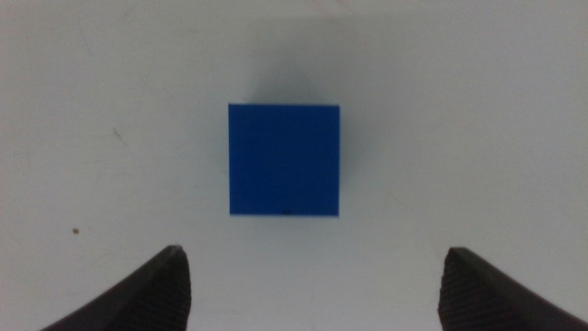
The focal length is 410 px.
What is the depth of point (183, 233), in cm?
24.7
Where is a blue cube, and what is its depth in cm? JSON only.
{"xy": [282, 134], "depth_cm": 18.8}
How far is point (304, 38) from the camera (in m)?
0.236
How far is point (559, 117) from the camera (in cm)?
23.7
